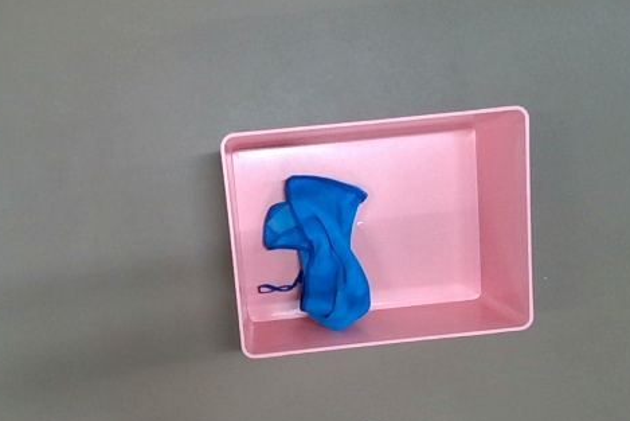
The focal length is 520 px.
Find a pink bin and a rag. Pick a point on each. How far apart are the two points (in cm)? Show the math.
Pink bin: pixel (500, 219), depth ~ 59.3 cm
Rag: pixel (319, 249), depth ~ 61.3 cm
Difference in the image plane ~ 20.8 cm
Depth difference = 61.3 - 59.3 = 2.0 cm
Straight-line distance = sqrt(difference in the image plane**2 + depth difference**2) = sqrt(20.8**2 + 2.0**2) = 20.9 cm
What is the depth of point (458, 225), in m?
0.64
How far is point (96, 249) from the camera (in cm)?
64.2
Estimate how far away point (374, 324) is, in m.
0.62
